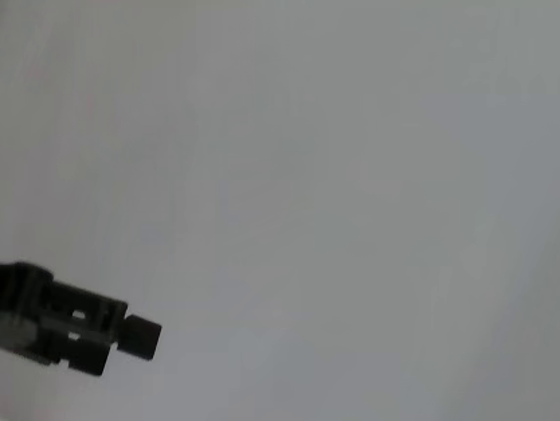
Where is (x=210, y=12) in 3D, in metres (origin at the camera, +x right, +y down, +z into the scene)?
(-0.061, -0.173, 0.728)

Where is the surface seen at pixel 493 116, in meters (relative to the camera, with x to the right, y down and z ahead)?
(0.125, -0.055, 0.474)

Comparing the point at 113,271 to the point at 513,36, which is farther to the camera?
the point at 113,271

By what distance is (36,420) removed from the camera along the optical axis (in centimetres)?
69.6

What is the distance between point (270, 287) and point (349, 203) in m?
0.080

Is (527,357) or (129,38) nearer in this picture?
(527,357)

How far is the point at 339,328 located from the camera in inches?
19.61

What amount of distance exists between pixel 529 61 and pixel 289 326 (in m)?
0.220

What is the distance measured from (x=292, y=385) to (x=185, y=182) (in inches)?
8.72

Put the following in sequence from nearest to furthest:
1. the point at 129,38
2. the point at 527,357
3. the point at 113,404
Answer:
1. the point at 527,357
2. the point at 113,404
3. the point at 129,38

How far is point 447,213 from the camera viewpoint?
0.473 metres

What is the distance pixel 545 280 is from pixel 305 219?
183 millimetres

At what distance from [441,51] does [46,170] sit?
47.1cm

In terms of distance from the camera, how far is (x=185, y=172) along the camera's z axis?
2.198ft

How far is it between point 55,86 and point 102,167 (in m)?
0.170

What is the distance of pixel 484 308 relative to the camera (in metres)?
0.436

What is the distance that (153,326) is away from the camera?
12.81 inches

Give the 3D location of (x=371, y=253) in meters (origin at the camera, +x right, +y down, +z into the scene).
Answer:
(0.057, 0.027, 0.501)

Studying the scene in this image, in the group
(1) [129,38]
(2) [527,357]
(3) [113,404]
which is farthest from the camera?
(1) [129,38]

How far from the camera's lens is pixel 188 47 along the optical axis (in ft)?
2.406

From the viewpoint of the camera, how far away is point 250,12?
0.683m

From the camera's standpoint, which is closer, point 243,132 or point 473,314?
point 473,314

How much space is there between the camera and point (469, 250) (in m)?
0.454
